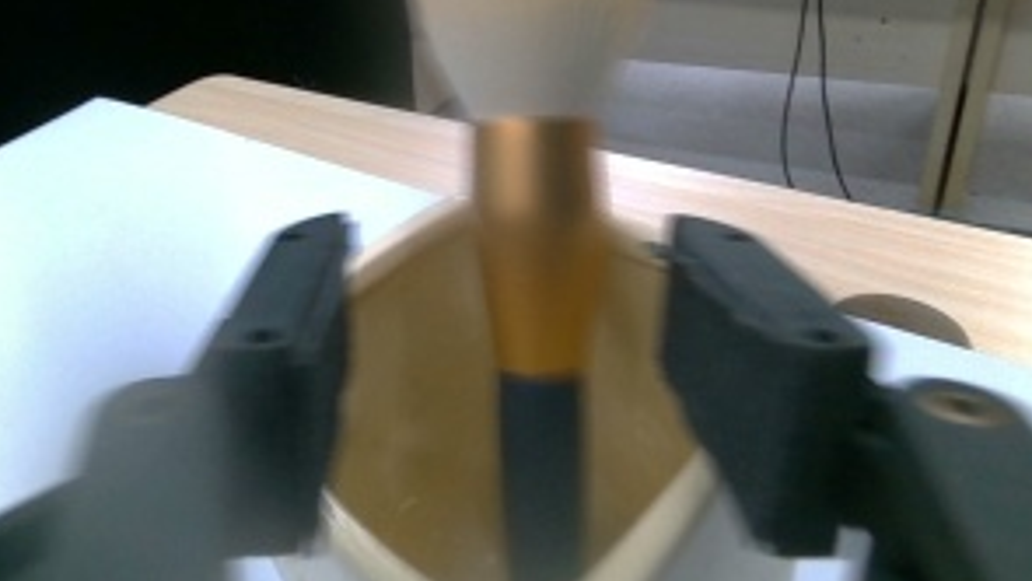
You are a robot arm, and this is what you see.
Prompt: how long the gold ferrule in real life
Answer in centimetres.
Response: 4.3 centimeters.

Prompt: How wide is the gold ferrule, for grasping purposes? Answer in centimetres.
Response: 2.1 centimeters.

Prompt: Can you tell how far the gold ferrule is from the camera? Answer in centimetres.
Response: 11.9 centimeters.

